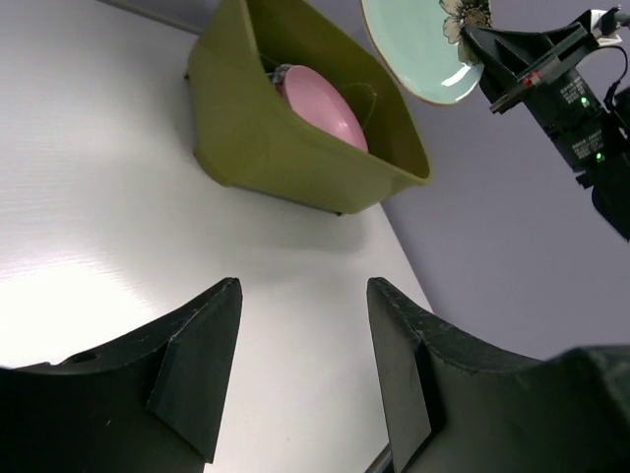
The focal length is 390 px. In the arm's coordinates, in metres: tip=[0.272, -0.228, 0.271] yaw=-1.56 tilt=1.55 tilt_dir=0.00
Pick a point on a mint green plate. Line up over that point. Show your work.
Mint green plate: at (414, 33)
Spot straight below the gripper: (82, 411)
Offset right in the image ≈ 0.105 m
Offset up in the image ≈ 0.316 m
Image right, in the arm's axes = (cos(yaw), sin(yaw)) = (cos(-1.56), sin(-1.56)) = (0.011, -1.000)
Image up, in the arm's axes = (-sin(yaw), cos(yaw)) = (1.000, 0.011)
Move = offset right × image right + offset up × image up = 0.105 × (0.011, -1.000) + 0.316 × (1.000, 0.011) = (0.317, -0.102) m
Goal = tip + move = (0.272, -0.228) + (0.317, -0.102) = (0.589, -0.330) m
Distance to move = √(0.317² + (-0.102)²) = 0.333 m
Already lined up (within 0.02 m)? 0.333 ≥ 0.02, so no
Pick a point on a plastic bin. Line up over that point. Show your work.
Plastic bin: at (254, 145)
Spot straight below the gripper: (82, 411)
Offset right in the image ≈ 0.060 m
Offset up in the image ≈ 0.288 m
Image right, in the arm's axes = (cos(yaw), sin(yaw)) = (cos(-1.56), sin(-1.56)) = (0.011, -1.000)
Image up, in the arm's axes = (-sin(yaw), cos(yaw)) = (1.000, 0.011)
Move = offset right × image right + offset up × image up = 0.060 × (0.011, -1.000) + 0.288 × (1.000, 0.011) = (0.289, -0.057) m
Goal = tip + move = (0.272, -0.228) + (0.289, -0.057) = (0.561, -0.285) m
Distance to move = √(0.289² + (-0.057)²) = 0.295 m
Already lined up (within 0.02 m)? 0.295 ≥ 0.02, so no
